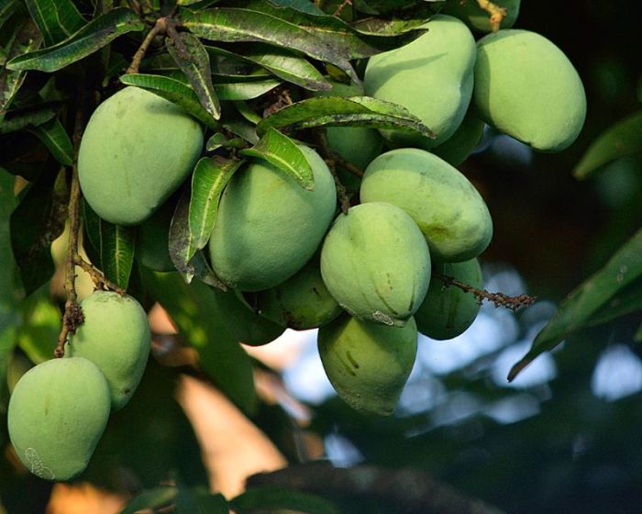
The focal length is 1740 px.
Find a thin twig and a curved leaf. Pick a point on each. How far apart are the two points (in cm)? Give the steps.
Thin twig: at (487, 295), depth ≈ 123.5 cm
Curved leaf: at (80, 42), depth ≈ 119.0 cm
Offset in the image plane ≈ 33.1 cm
Depth offset = 123.5 − 119.0 = 4.5 cm
Total distance = √(offset in the image plane² + depth offset²) = √(33.1² + 4.5²) = 33.4 cm
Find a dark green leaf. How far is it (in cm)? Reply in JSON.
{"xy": [345, 115], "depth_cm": 116.8}
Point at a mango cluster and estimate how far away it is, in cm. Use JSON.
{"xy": [80, 388], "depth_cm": 115.1}
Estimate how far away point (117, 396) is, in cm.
119.6
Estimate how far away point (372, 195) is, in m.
1.202
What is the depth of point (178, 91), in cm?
116.0
